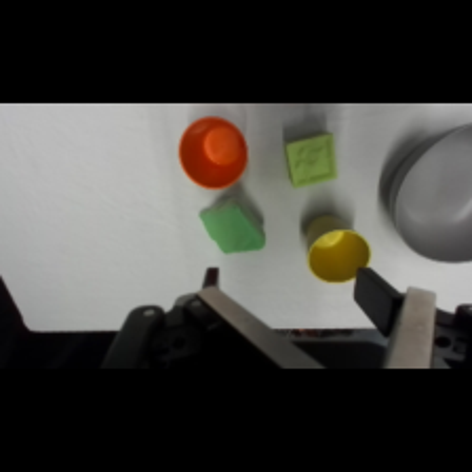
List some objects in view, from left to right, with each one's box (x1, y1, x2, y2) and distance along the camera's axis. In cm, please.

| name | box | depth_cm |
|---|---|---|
| orange cup | [179, 118, 249, 190] | 36.7 |
| green block | [200, 200, 266, 253] | 36.6 |
| green block | [287, 135, 337, 188] | 31.7 |
| yellow cup | [308, 215, 371, 282] | 39.3 |
| gray bowl | [390, 126, 472, 261] | 37.1 |

